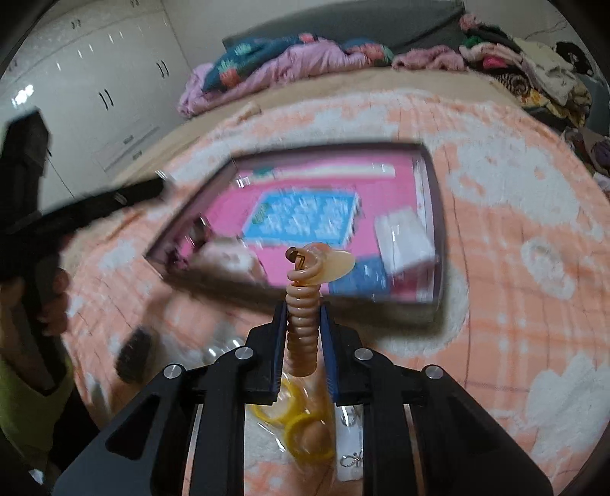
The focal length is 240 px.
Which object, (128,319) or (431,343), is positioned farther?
(128,319)

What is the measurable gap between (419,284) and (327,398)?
105 mm

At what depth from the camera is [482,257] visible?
0.518ft

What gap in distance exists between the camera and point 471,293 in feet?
0.47

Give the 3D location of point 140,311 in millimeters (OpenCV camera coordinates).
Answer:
(-199, 75, 230)

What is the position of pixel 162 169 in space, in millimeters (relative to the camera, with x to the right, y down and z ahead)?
(-433, -249, 599)

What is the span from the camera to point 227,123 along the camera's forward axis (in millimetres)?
662

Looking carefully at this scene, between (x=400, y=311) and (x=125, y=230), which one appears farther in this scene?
(x=125, y=230)

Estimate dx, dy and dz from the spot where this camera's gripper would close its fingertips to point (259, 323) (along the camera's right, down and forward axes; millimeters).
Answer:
(-37, 24, 55)

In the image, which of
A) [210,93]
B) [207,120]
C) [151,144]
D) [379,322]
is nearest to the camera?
[379,322]

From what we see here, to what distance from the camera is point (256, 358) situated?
0.07 m

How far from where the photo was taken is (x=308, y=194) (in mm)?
277

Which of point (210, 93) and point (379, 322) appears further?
point (210, 93)

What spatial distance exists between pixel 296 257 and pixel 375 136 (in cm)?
34.2

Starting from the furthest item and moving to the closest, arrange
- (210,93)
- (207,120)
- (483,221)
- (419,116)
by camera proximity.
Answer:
(210,93)
(207,120)
(419,116)
(483,221)

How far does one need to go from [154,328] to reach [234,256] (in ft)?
0.42

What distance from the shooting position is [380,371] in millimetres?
63

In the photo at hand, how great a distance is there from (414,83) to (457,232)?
78.1 cm

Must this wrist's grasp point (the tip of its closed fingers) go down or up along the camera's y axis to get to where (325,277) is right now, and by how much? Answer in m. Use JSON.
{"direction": "up", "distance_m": 0.024}

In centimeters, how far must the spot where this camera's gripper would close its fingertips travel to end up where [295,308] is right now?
2.2

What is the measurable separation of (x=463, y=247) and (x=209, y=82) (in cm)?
163.4

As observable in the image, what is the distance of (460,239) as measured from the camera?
178mm

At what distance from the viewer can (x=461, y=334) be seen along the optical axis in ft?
0.42

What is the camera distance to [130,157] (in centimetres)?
173.0

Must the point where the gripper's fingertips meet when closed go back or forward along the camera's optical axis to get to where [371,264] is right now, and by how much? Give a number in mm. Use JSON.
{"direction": "forward", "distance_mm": 33}

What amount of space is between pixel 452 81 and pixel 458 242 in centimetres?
93.2

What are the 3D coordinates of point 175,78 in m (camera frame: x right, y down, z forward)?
(-1.490, -2.011, 1.859)
